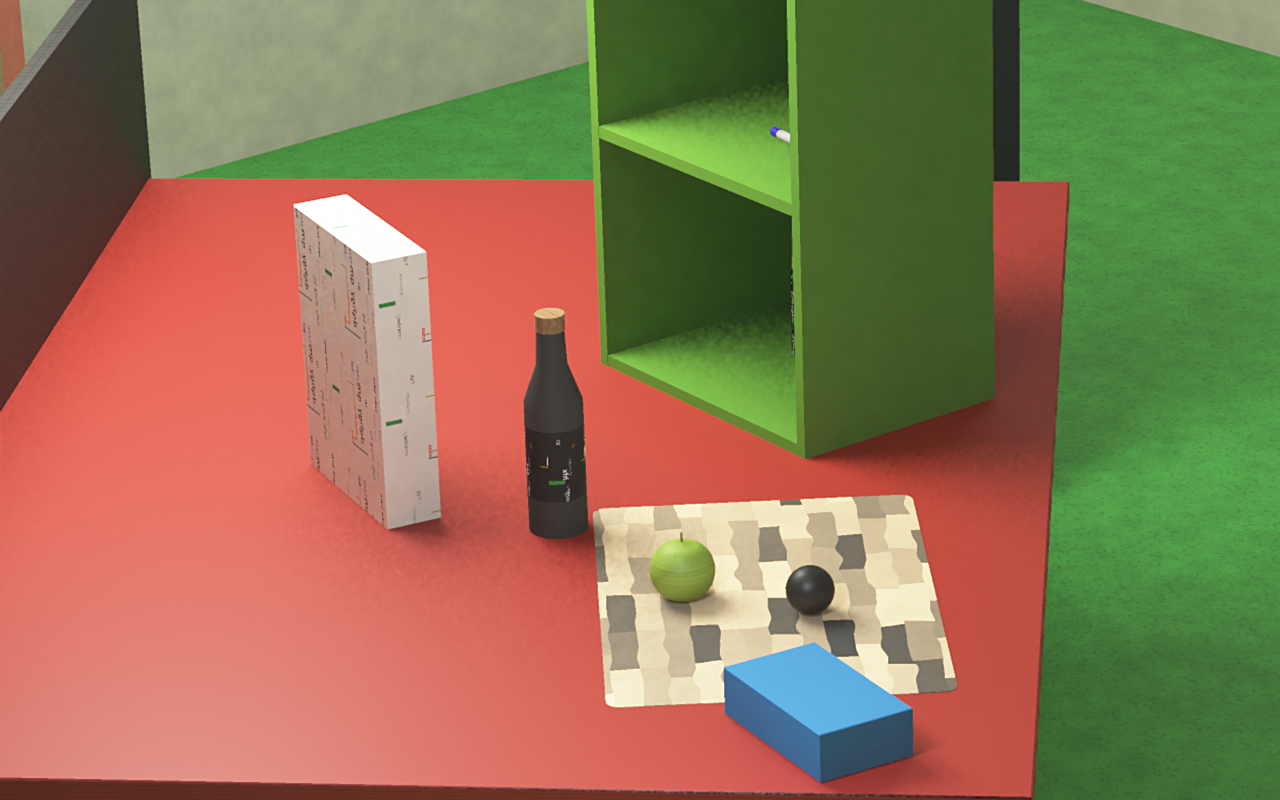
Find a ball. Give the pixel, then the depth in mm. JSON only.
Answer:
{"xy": [810, 589], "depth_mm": 4253}

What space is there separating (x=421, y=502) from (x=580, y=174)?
10.685 ft

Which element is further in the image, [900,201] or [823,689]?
[900,201]

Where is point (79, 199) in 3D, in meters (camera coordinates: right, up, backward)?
(-0.652, 0.233, -5.190)

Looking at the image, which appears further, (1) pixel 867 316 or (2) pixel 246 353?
(2) pixel 246 353

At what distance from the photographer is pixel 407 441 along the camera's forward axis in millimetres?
4484

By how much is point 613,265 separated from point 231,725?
0.953 meters

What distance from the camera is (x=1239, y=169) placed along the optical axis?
7.637 m

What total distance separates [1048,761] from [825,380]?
111.1 centimetres

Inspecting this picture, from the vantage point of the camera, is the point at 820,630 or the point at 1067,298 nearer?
the point at 820,630

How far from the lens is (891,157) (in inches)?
180.84

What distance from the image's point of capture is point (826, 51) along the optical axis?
177.15 inches

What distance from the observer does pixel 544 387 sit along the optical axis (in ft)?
14.501

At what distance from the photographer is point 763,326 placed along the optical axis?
16.292 feet

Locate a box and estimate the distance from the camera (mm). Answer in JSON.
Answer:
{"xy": [818, 712], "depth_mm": 3974}

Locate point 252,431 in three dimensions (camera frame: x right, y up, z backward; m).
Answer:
(-0.414, -0.034, -4.765)

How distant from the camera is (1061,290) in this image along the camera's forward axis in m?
5.077

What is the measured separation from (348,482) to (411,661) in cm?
40.9

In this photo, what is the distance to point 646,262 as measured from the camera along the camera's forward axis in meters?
4.896
